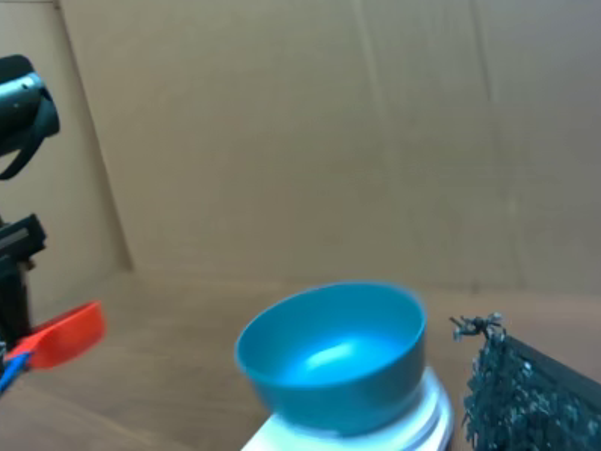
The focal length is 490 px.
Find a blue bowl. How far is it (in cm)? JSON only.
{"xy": [331, 346], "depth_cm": 49.8}
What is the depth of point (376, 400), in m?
0.361
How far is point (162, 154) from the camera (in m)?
0.927
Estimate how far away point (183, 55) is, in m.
0.828
